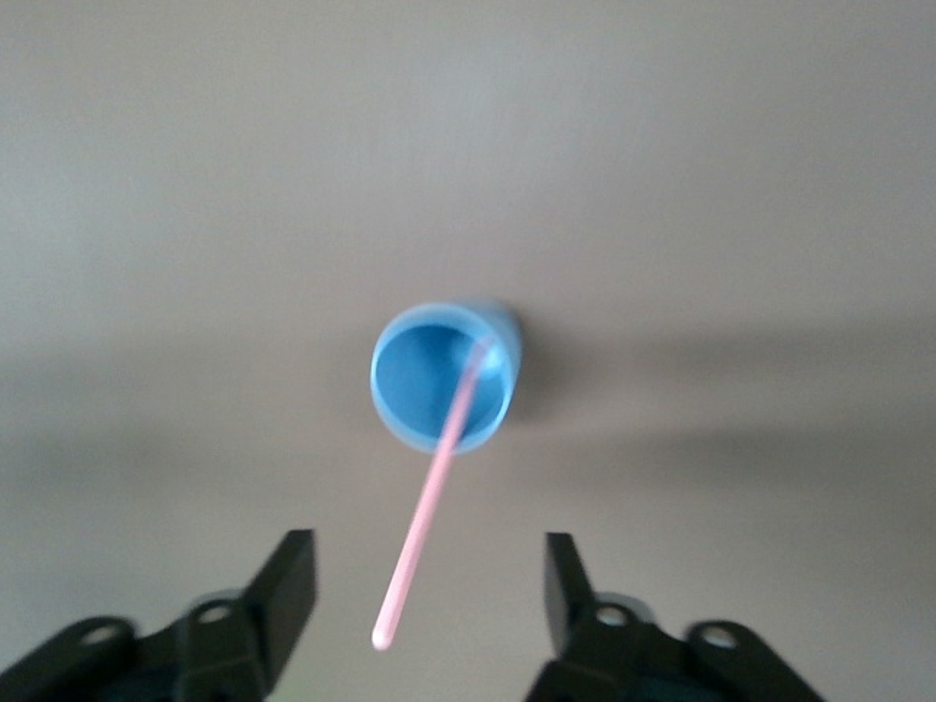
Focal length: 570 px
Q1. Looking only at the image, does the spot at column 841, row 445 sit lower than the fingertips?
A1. No.

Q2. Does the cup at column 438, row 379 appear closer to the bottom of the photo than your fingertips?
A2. No.

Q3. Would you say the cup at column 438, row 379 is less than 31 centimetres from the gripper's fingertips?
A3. Yes.

